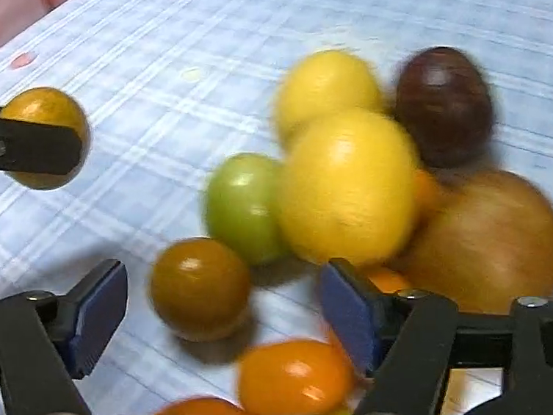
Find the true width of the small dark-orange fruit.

It measures about 4.0 centimeters.

